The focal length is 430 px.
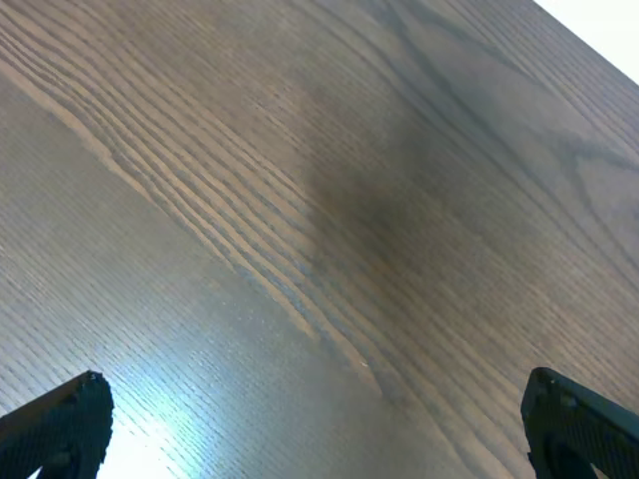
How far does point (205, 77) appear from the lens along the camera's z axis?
1.103 feet

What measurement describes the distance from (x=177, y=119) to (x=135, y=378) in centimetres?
19.2

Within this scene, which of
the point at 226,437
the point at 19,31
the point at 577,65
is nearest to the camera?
the point at 226,437

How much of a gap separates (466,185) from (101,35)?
12.27 inches

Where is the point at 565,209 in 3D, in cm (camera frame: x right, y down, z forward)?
(20.0, -2.4, 35.7)

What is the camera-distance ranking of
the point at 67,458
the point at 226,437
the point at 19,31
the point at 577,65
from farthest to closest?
1. the point at 577,65
2. the point at 19,31
3. the point at 226,437
4. the point at 67,458

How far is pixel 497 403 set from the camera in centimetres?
32.1

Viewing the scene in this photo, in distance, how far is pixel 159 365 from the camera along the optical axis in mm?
294

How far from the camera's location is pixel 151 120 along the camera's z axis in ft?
1.06

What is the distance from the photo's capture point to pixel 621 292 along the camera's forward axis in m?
0.35

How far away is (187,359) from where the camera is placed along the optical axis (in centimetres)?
29.7

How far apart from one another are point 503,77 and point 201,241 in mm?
286

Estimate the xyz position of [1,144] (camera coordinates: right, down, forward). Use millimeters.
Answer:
(-232, -70, 306)

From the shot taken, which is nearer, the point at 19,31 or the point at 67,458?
the point at 67,458

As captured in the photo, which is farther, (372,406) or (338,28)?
(338,28)

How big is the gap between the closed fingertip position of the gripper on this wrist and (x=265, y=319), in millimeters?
218

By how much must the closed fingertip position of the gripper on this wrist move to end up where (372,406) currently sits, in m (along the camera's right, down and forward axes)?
(0.041, 0.085, 0.214)

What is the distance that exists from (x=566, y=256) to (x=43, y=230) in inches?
15.65

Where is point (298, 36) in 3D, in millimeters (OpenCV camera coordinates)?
(-17, -167, 353)

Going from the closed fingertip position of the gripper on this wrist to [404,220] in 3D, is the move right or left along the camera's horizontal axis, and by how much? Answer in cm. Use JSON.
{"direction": "right", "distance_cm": 6.9}

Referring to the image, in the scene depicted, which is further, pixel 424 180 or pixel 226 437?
pixel 424 180

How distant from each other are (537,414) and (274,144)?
0.28 metres

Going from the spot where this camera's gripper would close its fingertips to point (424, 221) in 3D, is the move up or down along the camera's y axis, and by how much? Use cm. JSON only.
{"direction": "up", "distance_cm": 4.8}

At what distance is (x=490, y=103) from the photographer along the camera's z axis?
0.36m

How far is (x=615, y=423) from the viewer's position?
6.8 centimetres

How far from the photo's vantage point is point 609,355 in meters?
0.34

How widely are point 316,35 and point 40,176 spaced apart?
0.24 metres
